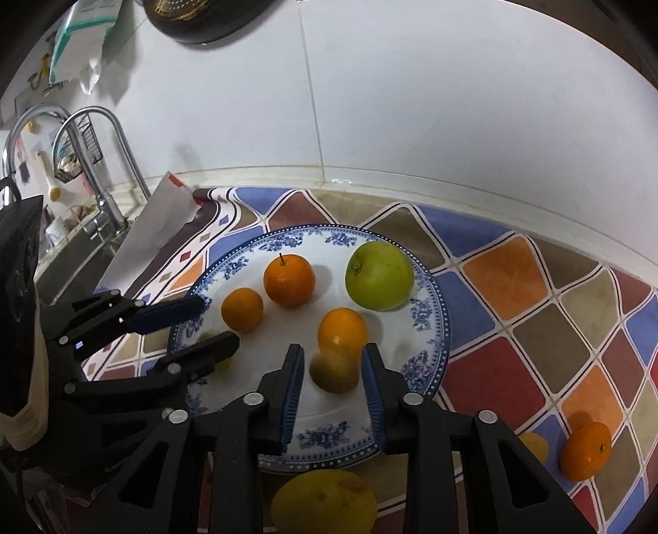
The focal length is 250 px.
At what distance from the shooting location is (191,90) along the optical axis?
235 millimetres

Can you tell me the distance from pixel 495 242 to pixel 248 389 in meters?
0.226

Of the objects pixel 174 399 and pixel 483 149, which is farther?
pixel 483 149

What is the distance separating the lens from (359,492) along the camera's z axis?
7.6 centimetres

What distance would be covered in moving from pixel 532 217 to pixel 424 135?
0.126 meters

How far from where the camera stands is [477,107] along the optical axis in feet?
0.488

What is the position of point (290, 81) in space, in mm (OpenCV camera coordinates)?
(-37, -181, 197)

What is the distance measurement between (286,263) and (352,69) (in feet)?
0.577

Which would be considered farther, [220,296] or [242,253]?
[242,253]

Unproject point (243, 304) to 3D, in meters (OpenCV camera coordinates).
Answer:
(-0.062, 0.027, 0.177)

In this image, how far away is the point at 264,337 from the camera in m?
0.183

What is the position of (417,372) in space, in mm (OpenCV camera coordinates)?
(55, 64, 140)

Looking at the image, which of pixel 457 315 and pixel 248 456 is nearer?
pixel 248 456

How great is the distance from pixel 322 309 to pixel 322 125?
0.571 ft

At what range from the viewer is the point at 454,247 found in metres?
0.207

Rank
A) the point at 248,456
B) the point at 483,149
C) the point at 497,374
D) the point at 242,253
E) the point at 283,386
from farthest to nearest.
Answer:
the point at 242,253 → the point at 483,149 → the point at 497,374 → the point at 283,386 → the point at 248,456

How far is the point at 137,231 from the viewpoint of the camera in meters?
0.262

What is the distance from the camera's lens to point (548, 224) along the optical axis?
17.1 cm

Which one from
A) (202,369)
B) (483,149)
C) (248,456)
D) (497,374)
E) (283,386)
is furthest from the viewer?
(483,149)

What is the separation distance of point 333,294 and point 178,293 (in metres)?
0.165

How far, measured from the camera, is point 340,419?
0.421 feet

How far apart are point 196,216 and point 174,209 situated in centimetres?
3.8

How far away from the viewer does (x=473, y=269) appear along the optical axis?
20.1cm
